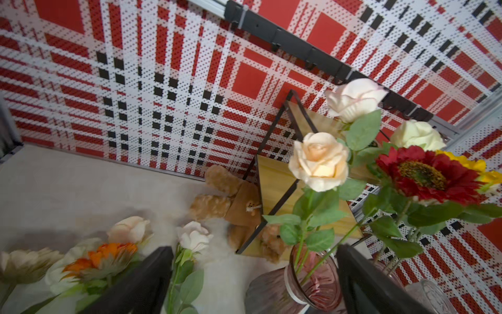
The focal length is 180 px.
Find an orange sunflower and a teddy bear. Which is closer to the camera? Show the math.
Orange sunflower: at (108, 261), depth ≈ 29.8 cm
Teddy bear: at (238, 207), depth ≈ 47.4 cm
Comparison: 29.8 < 47.4
Closer to the camera: orange sunflower
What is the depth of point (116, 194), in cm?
45.6
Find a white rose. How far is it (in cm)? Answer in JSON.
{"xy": [318, 161], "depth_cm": 19.0}
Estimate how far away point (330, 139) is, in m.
0.219
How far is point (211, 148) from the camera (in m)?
0.569
